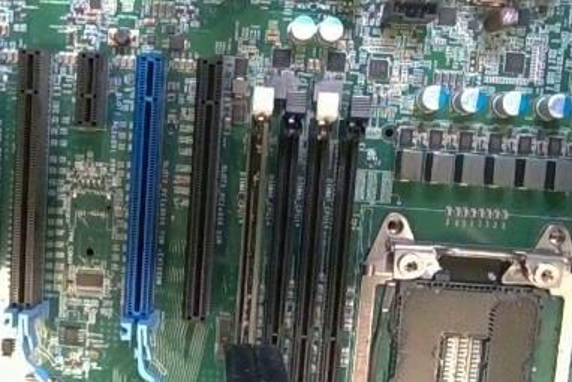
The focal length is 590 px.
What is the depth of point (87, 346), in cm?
21.5
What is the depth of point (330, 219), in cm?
20.5
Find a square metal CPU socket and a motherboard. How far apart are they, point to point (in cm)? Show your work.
Square metal CPU socket: pixel (464, 334), depth ≈ 20.7 cm
Motherboard: pixel (171, 140), depth ≈ 20.7 cm
Difference in the image plane ≈ 12.4 cm
Depth difference = 20.7 - 20.7 = 0.0 cm
Distance = √(difference in the image plane² + depth difference²) = √(12.4² + 0.0²) = 12.4 cm
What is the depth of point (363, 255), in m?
0.21
